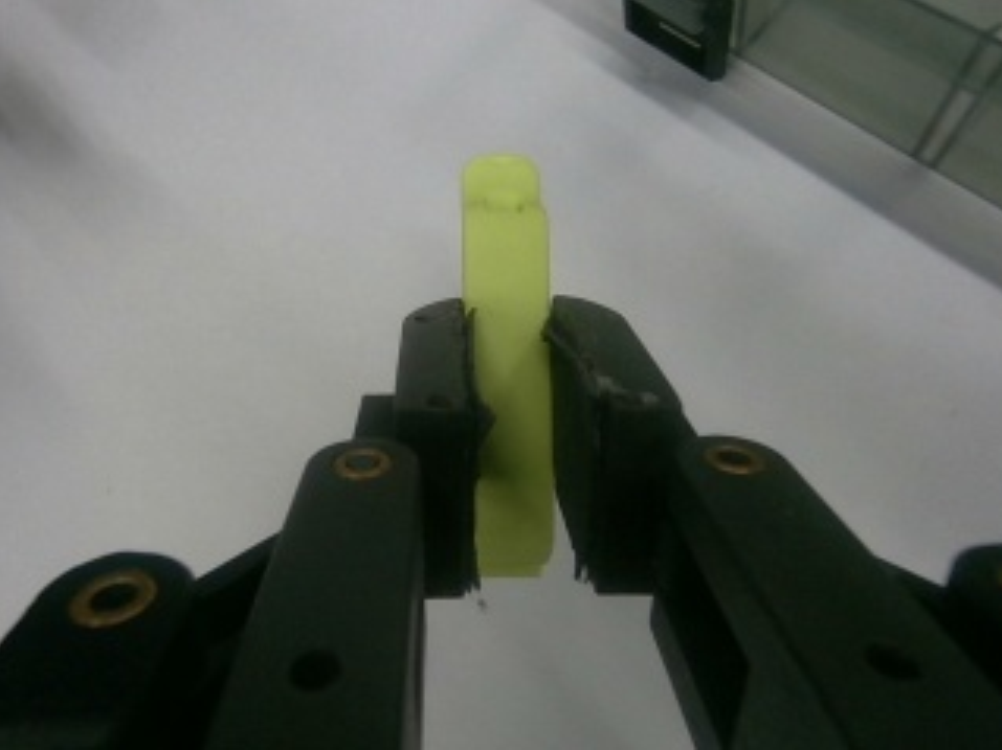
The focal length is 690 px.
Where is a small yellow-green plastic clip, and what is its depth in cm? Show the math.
Position in the image: (507, 246)
Endpoints: (503, 158), (511, 575)
Span in the image = √((511 - 503)² + (575 - 158)²) = 417 px
True span ≈ 5.8 cm
Depth = focal length · true span / span in the image = 690 · 5.8 / 417 = 9.6 cm
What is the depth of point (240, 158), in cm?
20.4
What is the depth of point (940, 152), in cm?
13.4
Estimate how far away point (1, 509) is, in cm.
20.8
